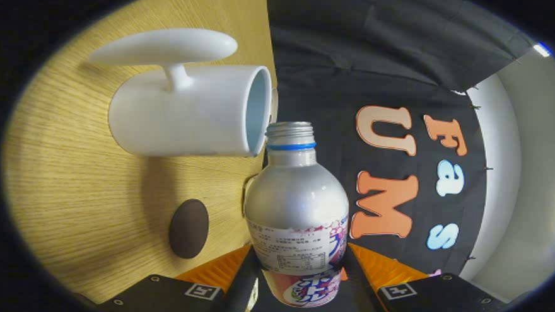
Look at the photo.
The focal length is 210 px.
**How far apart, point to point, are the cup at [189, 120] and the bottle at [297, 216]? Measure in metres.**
0.076

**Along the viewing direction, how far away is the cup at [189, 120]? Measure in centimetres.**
8.8

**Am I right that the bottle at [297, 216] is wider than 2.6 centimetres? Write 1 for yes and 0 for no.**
1

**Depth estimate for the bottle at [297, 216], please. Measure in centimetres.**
9.9

